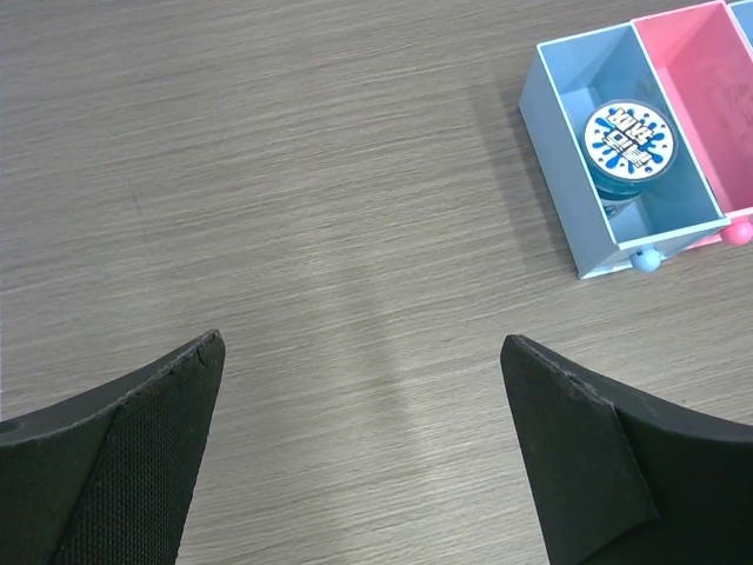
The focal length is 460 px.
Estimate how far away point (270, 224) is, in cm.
37.8
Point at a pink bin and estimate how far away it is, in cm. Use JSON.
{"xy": [697, 46], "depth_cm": 37.1}
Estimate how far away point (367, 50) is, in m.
0.42
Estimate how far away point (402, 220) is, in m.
0.38
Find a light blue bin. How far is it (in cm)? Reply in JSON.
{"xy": [579, 73], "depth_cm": 38.3}
